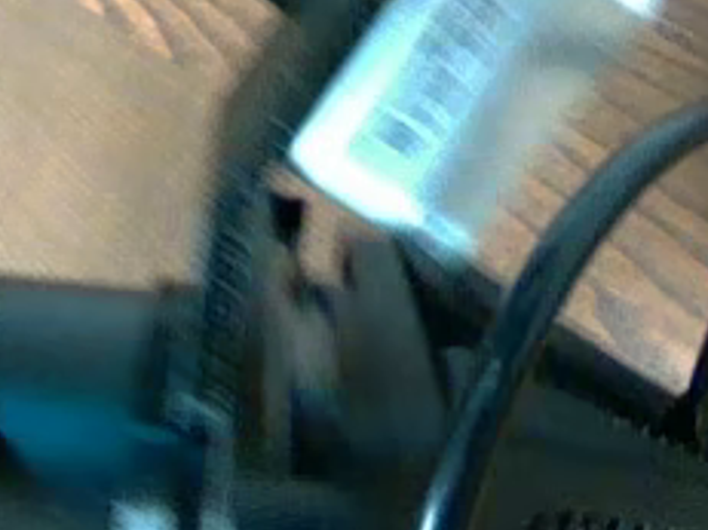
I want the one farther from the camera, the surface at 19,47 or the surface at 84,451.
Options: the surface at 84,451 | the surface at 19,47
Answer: the surface at 19,47
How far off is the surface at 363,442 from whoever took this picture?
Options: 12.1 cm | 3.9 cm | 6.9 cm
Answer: 12.1 cm
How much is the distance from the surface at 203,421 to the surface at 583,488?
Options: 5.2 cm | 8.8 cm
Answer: 5.2 cm
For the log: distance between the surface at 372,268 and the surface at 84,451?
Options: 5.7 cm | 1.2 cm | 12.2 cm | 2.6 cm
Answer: 5.7 cm
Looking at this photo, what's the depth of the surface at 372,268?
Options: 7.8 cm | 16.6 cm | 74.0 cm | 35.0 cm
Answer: 16.6 cm
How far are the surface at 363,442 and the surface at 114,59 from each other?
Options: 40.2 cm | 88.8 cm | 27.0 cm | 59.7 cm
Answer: 40.2 cm
